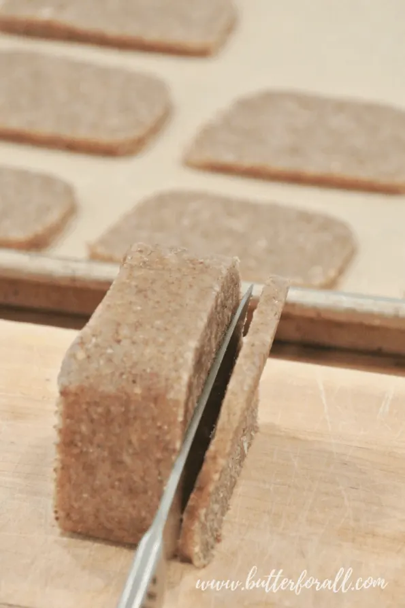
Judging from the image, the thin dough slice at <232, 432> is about 7.6 cm long.
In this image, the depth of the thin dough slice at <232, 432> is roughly 32.0 cm.
